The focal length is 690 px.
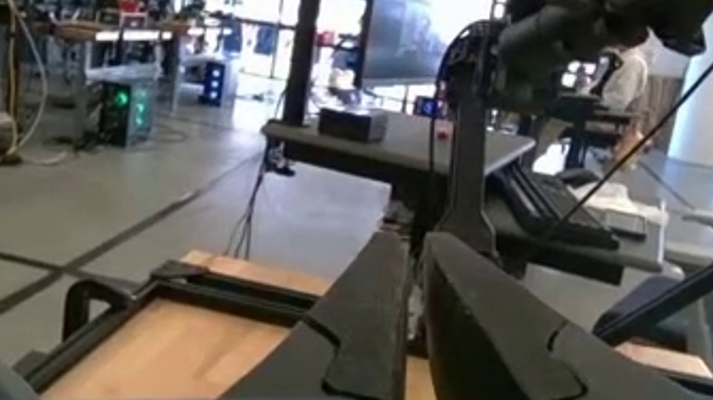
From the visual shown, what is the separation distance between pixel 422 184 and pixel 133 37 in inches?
174.46

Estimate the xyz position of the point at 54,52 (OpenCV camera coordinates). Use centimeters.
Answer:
(-221.6, -108.4, 492.5)

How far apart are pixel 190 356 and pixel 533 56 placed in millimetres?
475

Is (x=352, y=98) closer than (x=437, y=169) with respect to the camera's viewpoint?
No

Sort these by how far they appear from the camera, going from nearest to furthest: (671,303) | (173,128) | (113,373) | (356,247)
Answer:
(113,373) → (671,303) → (356,247) → (173,128)

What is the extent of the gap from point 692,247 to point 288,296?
120.8 cm

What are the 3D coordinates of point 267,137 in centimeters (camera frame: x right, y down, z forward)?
(-18.5, -13.1, 141.8)

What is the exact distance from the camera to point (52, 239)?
10.609 feet

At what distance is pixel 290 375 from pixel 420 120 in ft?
5.256

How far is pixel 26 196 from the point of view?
12.162 ft

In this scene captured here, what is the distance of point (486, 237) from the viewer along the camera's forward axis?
2.789 feet

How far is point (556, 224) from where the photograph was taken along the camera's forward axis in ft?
3.896

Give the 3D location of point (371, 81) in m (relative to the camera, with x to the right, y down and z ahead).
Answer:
(0.027, -0.216, 1.242)

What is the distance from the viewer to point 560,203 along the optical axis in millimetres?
1325

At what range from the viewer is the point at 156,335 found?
2.611ft

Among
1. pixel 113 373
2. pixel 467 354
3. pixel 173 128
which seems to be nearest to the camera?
pixel 467 354

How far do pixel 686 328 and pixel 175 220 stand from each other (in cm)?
273.1

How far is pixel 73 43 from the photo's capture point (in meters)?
4.862

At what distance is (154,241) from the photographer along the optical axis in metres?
3.405

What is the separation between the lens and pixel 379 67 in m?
1.254

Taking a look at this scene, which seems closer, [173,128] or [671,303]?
[671,303]

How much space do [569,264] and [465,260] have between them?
3.773 ft

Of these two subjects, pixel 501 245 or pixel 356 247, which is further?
pixel 356 247
